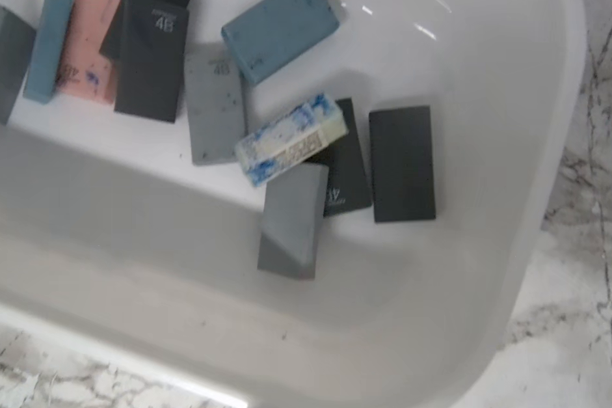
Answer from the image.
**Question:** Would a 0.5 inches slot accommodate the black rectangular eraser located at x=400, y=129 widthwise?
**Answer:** No

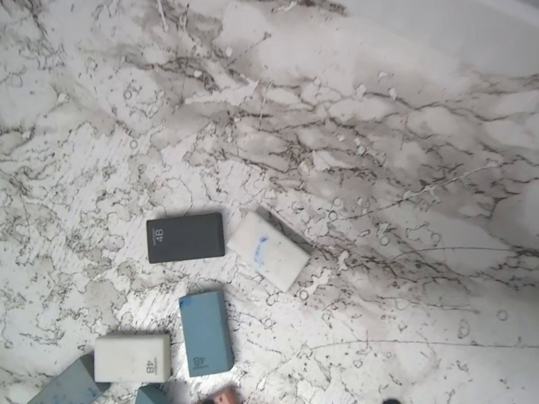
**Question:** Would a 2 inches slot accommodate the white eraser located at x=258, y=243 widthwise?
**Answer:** Yes

